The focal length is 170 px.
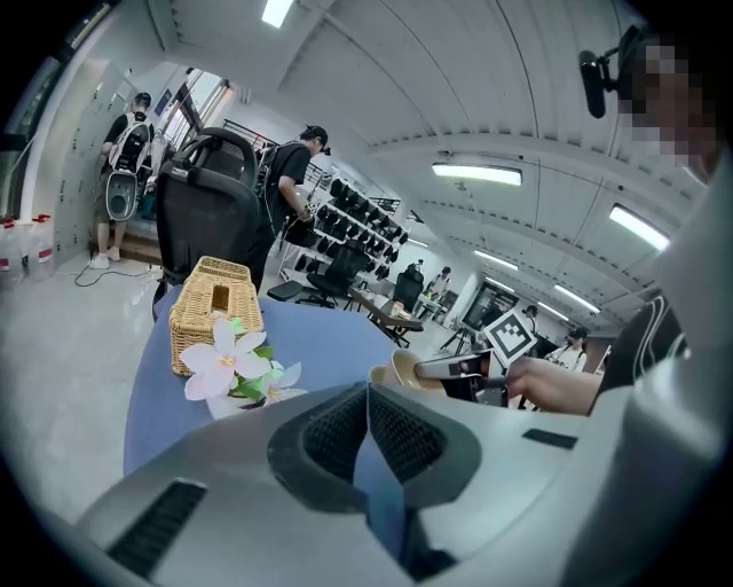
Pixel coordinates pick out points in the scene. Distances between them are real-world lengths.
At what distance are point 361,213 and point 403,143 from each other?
4.311ft

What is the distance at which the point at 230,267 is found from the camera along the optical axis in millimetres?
377

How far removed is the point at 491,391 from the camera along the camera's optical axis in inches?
8.29

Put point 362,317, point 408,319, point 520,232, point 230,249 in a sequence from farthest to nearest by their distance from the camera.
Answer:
point 520,232 > point 408,319 > point 362,317 > point 230,249

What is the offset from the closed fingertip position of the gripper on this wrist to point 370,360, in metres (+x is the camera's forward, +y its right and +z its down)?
(0.367, 0.010, 0.129)

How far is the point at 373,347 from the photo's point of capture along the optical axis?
0.560m

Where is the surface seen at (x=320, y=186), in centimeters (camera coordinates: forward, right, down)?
(251.3, -72.4, -182.3)

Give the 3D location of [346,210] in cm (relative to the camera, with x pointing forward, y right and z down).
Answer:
(256.7, -28.1, -137.7)

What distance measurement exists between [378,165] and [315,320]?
3607 mm

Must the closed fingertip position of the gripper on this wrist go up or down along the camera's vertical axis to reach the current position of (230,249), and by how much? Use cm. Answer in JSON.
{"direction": "up", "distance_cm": 17.8}

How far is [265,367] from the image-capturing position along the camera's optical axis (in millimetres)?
128

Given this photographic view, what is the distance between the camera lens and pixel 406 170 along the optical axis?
2851 mm

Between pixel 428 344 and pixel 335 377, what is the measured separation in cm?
334.4

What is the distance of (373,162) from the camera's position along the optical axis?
9.356 ft

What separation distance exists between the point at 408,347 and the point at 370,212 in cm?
236.5

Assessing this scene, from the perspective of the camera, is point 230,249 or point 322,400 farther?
point 230,249

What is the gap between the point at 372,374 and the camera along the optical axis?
348 mm

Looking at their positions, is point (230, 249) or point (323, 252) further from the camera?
point (323, 252)

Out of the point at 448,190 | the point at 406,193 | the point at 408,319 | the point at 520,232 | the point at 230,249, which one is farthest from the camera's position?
the point at 406,193

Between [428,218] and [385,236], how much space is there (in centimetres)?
174.3

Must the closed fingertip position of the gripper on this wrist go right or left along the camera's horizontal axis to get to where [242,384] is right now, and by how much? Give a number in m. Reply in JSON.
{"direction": "left", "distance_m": 0.115}

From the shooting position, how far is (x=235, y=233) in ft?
1.174

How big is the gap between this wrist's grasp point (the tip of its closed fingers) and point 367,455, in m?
0.217

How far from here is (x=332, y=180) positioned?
2174 mm

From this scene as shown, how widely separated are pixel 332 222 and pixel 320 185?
748 mm

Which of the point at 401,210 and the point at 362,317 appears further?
the point at 401,210

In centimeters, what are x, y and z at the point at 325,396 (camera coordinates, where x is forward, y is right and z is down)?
(8.8, -2.2, 5.6)
